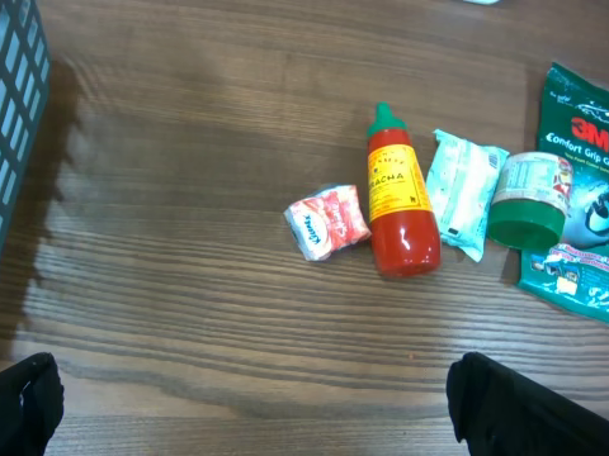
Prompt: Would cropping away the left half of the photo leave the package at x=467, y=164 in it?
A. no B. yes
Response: B. yes

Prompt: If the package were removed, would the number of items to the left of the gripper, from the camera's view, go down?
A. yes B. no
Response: B. no

